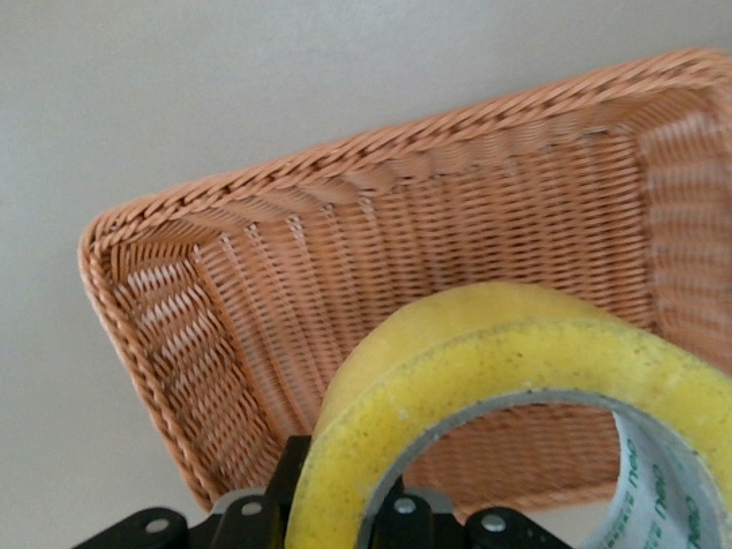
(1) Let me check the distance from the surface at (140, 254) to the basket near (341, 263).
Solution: approximately 11.6 cm
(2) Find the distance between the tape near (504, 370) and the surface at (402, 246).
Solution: approximately 21.9 cm
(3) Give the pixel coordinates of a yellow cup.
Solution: yellow cup not found
